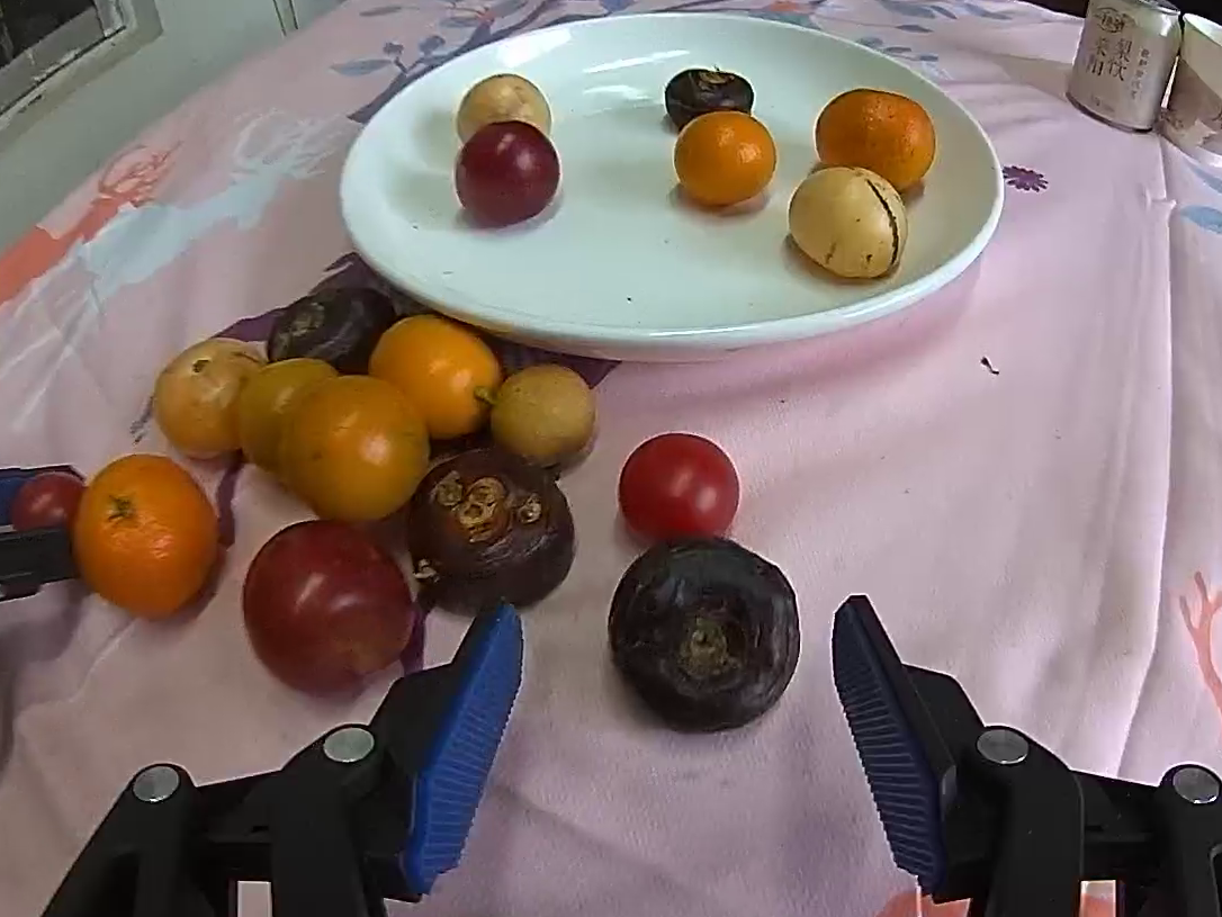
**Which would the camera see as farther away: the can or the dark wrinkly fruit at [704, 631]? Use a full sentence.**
Between the can and the dark wrinkly fruit at [704, 631], the greater distance from the camera belongs to the can.

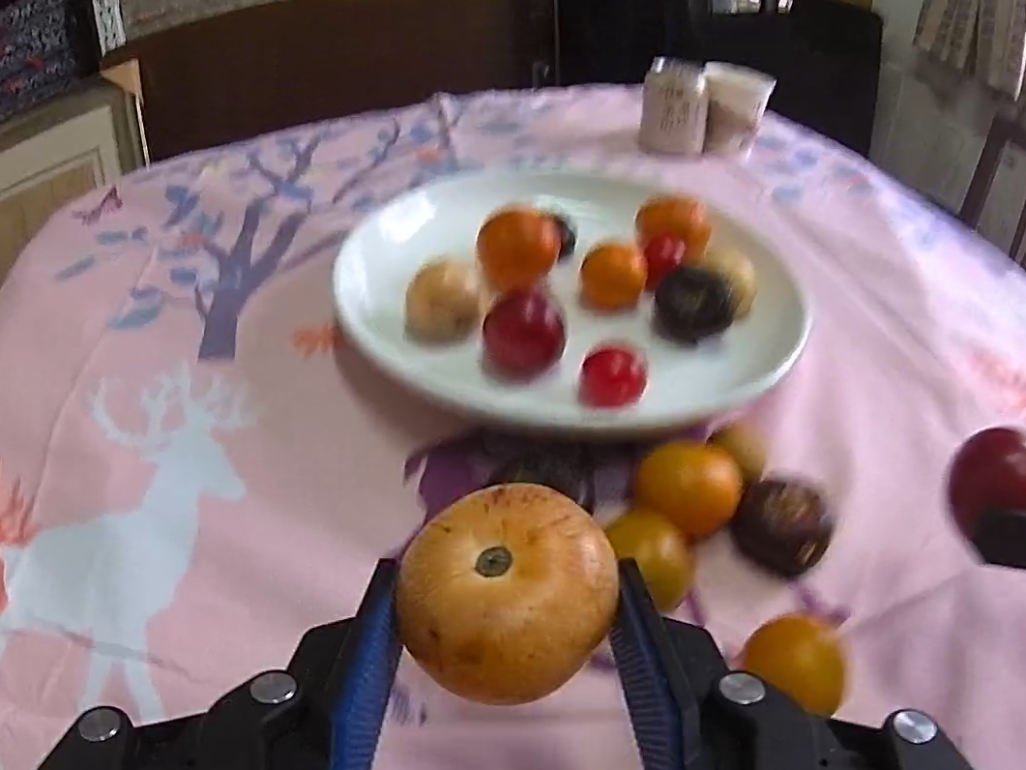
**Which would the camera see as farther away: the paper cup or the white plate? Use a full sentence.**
Between the paper cup and the white plate, the greater distance from the camera belongs to the paper cup.

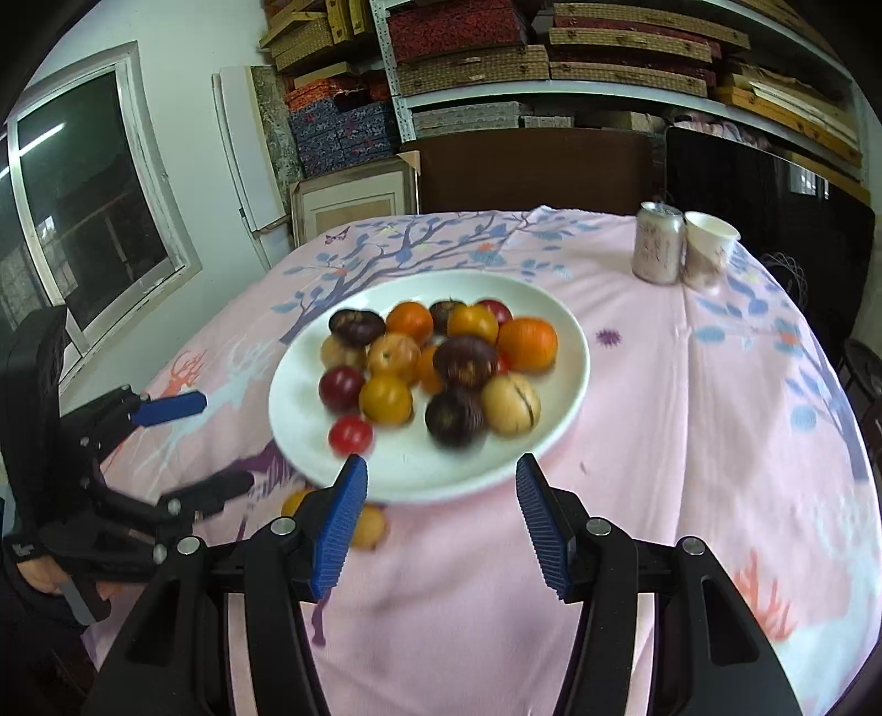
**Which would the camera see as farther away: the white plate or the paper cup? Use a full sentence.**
Between the white plate and the paper cup, the greater distance from the camera belongs to the paper cup.

